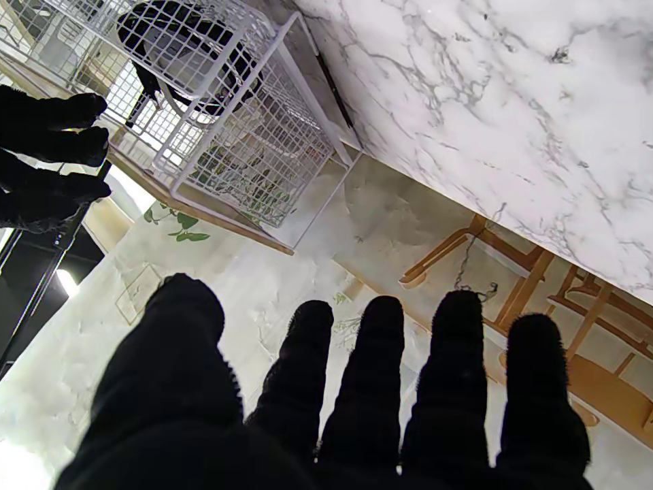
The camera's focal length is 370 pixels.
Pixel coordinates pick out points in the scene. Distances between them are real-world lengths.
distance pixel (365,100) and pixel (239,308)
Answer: 52.3 cm
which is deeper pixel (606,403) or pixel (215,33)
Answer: pixel (606,403)
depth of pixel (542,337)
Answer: 10.7 cm
